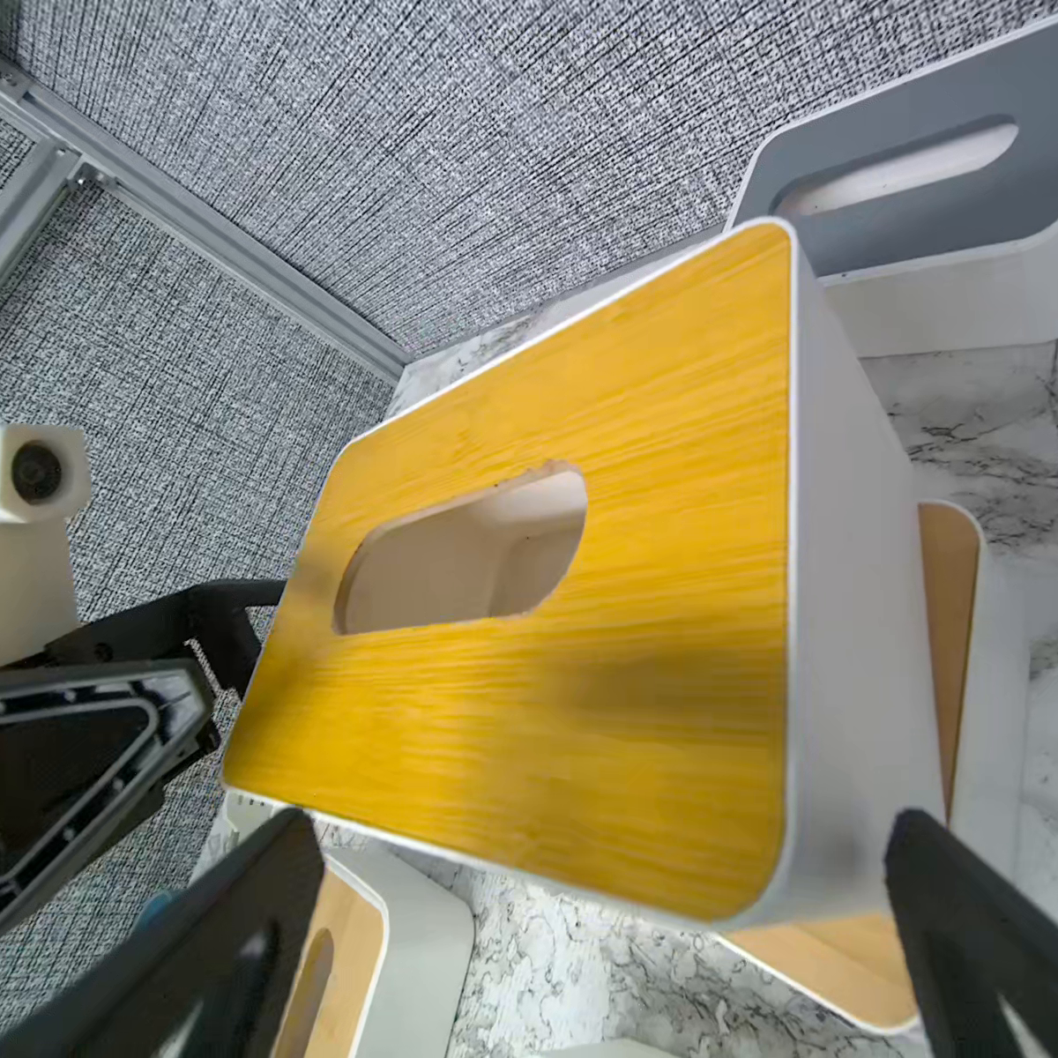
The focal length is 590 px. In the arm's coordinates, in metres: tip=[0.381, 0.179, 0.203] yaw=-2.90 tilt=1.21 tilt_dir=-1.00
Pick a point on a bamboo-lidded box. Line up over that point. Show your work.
Bamboo-lidded box: pixel (594, 677)
Going straight down, the gripper lands at: (609, 851)
Gap right in the image ≈ 0.001 m
Gap up in the image ≈ 0.024 m
Image right, in the arm's axes = (cos(yaw), sin(yaw)) = (cos(-2.90), sin(-2.90)) = (-0.971, -0.239)
Image up, in the arm's axes = (-sin(yaw), cos(yaw)) = (0.239, -0.971)
Move = gap right · image right + gap up · image up = 0.001 · (-0.971, -0.239) + 0.024 · (0.239, -0.971) = (0.005, -0.024) m
New position = tip + move = (0.381, 0.179) + (0.005, -0.024) = (0.386, 0.155) m
Distance to move = √(0.005² + (-0.024)²) = 0.025 m
Lined up before moving (within 0.02 m)? 0.025 ≥ 0.02, so no
